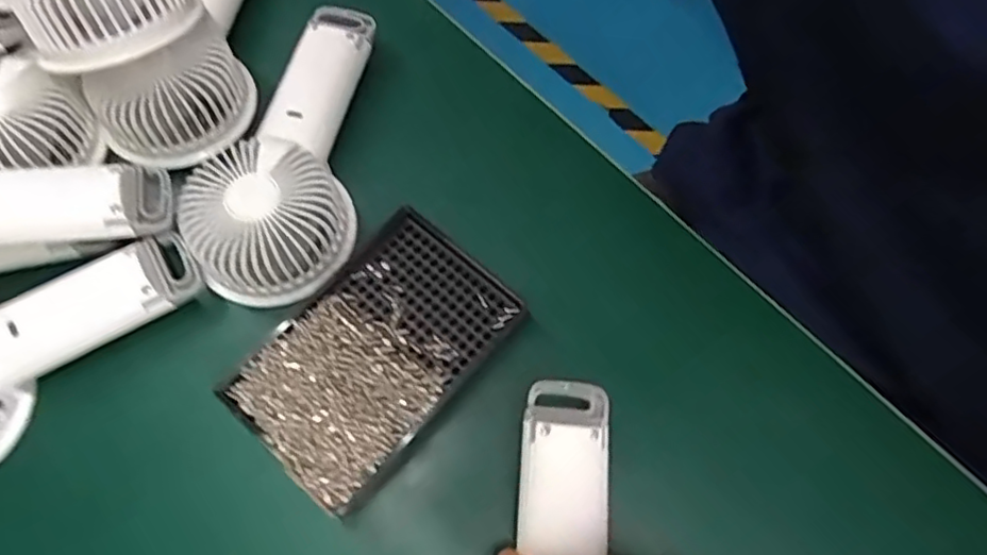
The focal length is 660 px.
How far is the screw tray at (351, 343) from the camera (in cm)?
33.5
